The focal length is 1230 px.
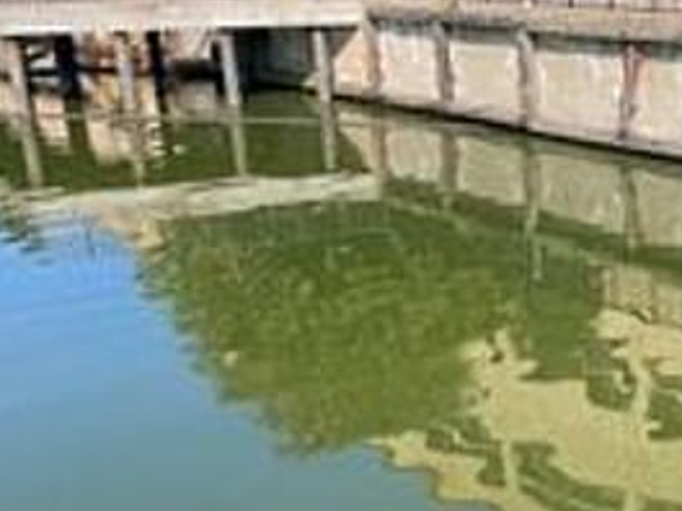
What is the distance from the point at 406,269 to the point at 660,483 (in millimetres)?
6170

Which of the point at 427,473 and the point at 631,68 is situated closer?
the point at 427,473

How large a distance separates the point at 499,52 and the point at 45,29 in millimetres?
8402

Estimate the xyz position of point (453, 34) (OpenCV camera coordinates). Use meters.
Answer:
(1.86, -3.70, 20.61)

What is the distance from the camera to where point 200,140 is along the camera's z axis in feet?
70.5

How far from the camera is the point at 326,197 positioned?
1733cm

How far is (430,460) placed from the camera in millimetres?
8847

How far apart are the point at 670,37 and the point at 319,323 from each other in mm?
6718

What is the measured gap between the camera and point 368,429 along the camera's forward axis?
9.55 meters

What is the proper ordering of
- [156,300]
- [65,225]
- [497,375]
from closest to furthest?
1. [497,375]
2. [156,300]
3. [65,225]

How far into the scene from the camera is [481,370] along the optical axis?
416 inches

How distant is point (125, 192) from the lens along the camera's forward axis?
718 inches

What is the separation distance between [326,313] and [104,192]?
6.68 m

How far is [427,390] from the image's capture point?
33.6ft

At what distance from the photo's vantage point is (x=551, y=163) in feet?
57.5

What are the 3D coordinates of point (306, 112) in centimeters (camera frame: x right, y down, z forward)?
(-63, -266, 2335)

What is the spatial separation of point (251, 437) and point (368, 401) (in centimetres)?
108

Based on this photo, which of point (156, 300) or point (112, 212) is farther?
point (112, 212)

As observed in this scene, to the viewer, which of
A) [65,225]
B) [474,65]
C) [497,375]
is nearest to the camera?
[497,375]

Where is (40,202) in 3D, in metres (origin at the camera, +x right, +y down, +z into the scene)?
(-4.06, -0.73, 17.95)

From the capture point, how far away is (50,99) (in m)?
26.7

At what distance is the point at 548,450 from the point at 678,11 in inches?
394
